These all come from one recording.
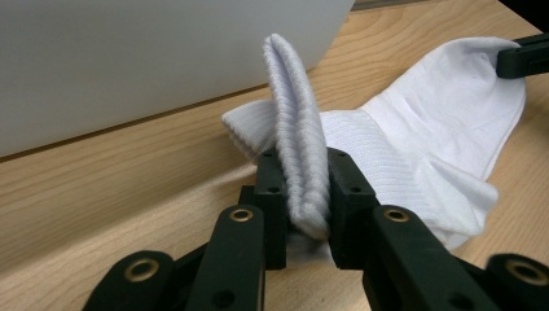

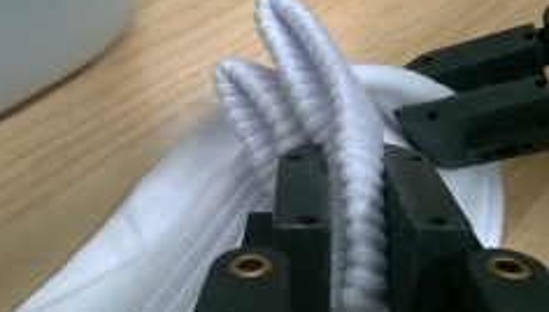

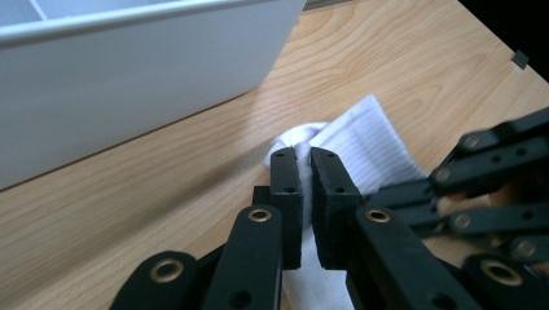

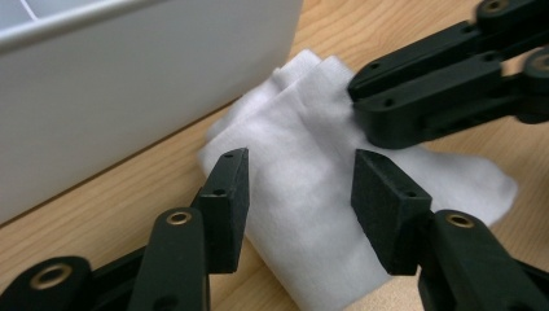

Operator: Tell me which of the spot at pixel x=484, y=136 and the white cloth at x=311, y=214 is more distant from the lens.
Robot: the spot at pixel x=484, y=136
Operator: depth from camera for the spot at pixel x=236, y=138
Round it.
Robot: roughly 7 inches
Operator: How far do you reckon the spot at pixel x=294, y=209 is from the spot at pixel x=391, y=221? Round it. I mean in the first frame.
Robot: roughly 1 inch
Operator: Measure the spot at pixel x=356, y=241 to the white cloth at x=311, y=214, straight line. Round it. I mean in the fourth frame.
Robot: roughly 1 inch
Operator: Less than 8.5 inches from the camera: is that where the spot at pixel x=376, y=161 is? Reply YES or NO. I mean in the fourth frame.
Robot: YES
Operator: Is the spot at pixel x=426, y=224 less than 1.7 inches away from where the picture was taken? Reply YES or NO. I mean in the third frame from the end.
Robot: NO
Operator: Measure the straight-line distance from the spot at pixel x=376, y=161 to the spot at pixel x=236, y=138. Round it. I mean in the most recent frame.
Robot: roughly 3 inches
